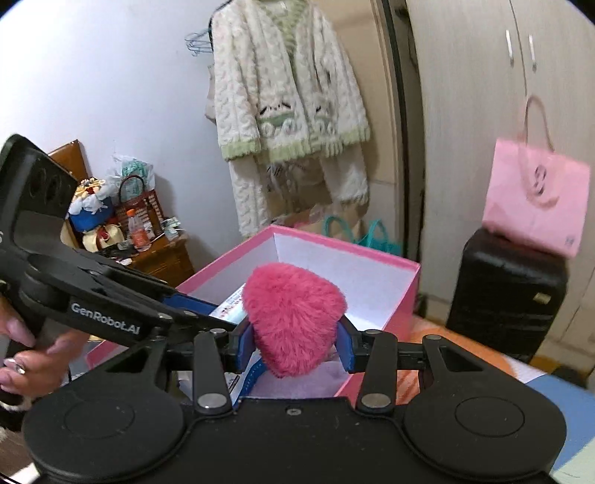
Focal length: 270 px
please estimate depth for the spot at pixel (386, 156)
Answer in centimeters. 103.8 centimeters
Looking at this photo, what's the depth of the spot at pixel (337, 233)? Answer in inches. 43.6 inches
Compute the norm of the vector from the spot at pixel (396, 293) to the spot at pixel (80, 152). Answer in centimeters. 135.7 centimeters
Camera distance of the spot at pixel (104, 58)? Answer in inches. 31.3 inches
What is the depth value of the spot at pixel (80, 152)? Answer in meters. 0.918 meters
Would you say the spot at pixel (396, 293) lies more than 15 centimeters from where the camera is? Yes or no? Yes
